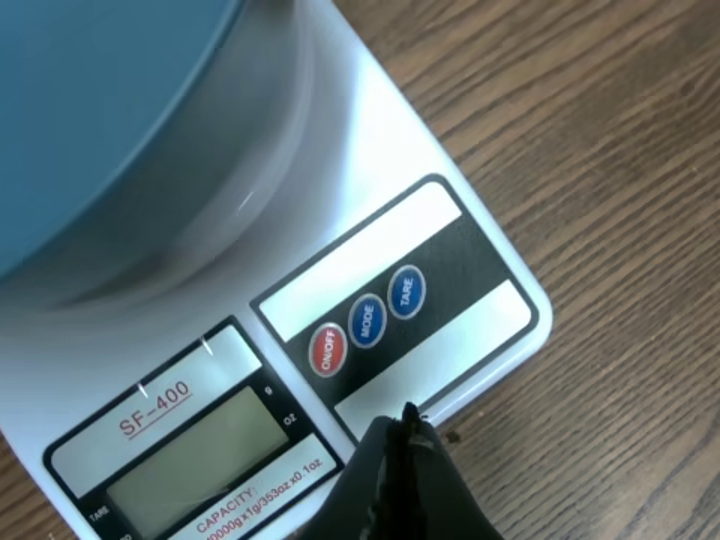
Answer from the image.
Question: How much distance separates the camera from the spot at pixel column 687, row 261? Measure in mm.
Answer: around 155 mm

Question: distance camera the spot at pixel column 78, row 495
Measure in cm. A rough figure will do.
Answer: around 15 cm

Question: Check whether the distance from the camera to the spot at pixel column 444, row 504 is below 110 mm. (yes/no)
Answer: yes

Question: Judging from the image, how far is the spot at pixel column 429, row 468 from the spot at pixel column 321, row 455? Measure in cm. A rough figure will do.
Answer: around 8 cm

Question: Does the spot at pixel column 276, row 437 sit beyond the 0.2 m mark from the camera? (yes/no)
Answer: no

